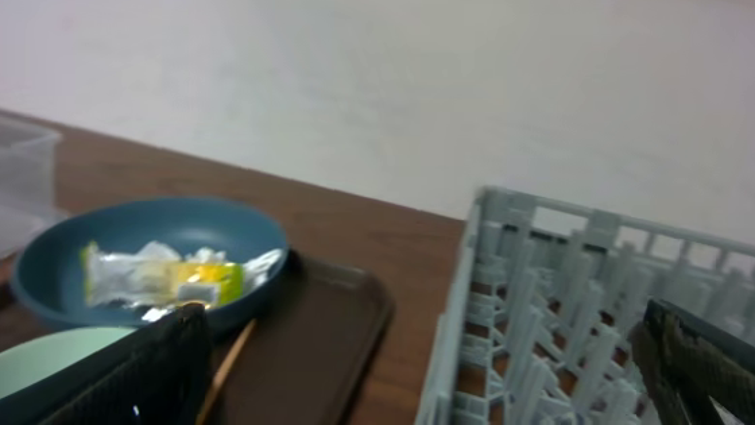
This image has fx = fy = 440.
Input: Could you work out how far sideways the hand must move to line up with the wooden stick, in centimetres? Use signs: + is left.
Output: +14.5
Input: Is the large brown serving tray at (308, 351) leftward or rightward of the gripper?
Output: left
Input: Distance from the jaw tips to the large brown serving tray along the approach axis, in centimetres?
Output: 19.7
